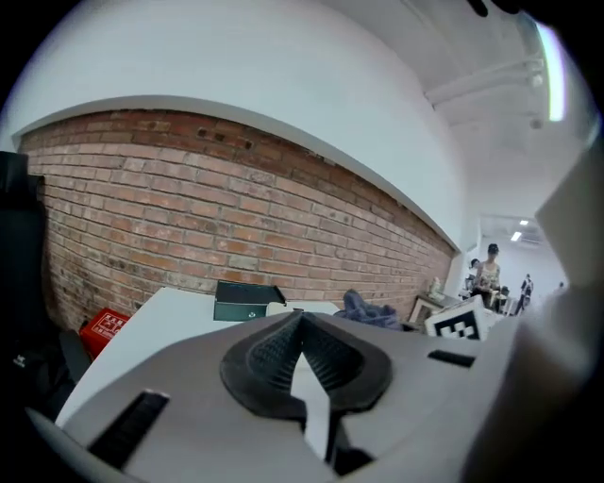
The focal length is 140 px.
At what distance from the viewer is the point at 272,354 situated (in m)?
0.069

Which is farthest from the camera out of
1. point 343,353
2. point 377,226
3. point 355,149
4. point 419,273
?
point 419,273

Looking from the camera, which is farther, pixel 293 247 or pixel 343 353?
pixel 293 247

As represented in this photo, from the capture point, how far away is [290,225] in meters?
0.602

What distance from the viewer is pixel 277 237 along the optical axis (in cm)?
58.9

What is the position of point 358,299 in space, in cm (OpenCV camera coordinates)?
(11.0, 11.3, 25.2)

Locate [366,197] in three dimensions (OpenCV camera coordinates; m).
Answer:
(0.367, -0.245, 0.739)

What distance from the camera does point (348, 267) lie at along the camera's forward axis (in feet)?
2.479

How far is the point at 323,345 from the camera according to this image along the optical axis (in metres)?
0.078

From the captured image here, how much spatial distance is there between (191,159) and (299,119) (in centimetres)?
42.9

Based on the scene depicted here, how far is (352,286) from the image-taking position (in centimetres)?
78.7

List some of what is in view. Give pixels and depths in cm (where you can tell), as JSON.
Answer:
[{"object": "phone", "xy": [286, 308]}, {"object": "cloth", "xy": [369, 308], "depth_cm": 22.1}, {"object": "person", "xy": [490, 268]}]

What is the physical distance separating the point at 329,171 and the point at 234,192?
0.439 m

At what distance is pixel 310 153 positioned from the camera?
58.5 cm

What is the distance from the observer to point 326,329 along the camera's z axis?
0.079 meters

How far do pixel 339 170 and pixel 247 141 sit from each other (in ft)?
1.439

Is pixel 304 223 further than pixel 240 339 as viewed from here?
Yes

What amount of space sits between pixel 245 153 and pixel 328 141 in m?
0.324
